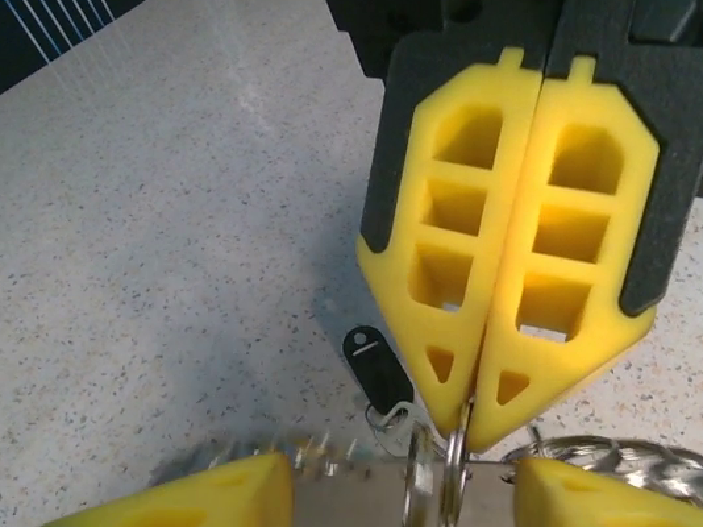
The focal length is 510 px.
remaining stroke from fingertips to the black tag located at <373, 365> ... 14.0 cm
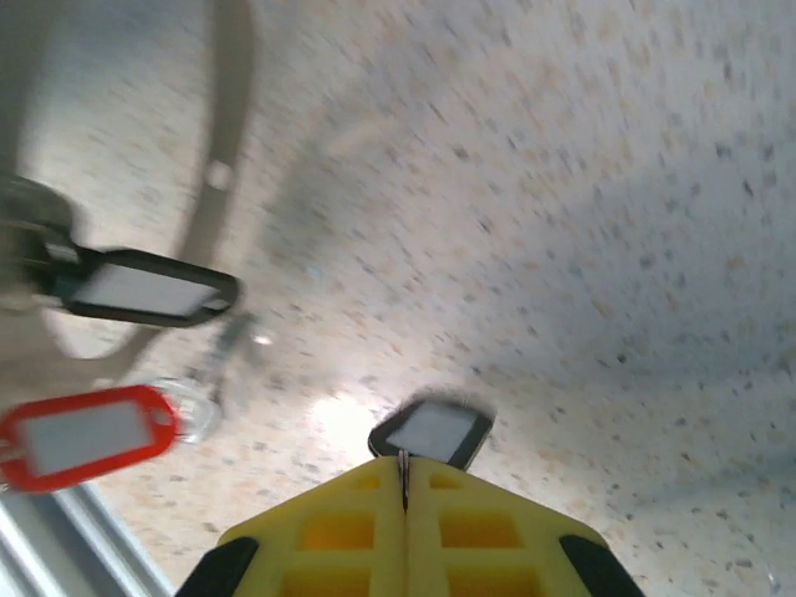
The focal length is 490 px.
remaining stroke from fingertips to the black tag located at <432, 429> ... 4.0 cm
